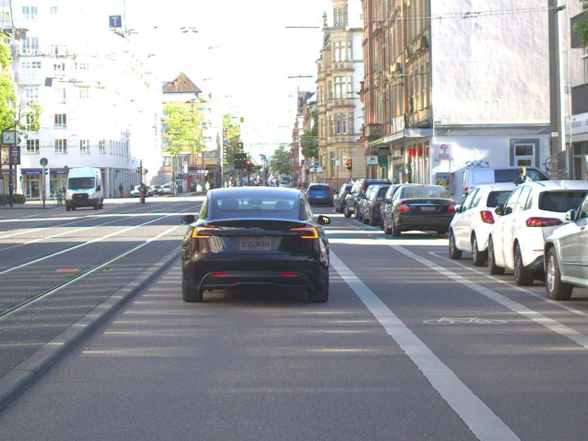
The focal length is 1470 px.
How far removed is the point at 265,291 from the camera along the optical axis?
56.9 ft

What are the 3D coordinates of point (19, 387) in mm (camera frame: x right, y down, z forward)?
(-1979, 1198, 10587)

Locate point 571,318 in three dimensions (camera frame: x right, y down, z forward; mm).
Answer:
(3049, 1072, 16124)

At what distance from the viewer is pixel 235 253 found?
675 inches

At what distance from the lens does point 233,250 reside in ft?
56.6

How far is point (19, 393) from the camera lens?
1038cm

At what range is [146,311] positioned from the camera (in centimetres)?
1708

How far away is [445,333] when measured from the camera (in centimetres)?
1467

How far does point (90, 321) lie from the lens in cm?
1533

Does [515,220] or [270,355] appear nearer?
[270,355]

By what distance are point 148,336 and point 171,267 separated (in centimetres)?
955

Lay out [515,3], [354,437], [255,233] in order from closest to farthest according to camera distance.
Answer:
[354,437]
[255,233]
[515,3]

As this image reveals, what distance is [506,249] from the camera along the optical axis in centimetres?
2448

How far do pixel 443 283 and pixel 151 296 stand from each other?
462 cm

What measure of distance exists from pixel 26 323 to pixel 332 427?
6563 mm

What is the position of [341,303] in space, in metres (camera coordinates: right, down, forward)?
(0.57, 1.01, 17.97)

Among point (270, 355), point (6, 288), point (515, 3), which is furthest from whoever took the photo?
point (515, 3)

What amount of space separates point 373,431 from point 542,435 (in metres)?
1.06

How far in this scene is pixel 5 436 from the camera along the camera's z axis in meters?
9.06

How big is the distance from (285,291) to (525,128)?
181ft

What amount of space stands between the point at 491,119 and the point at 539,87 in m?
2.80

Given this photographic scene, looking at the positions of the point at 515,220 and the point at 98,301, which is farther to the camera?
the point at 515,220

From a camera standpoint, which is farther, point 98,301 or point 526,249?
point 526,249
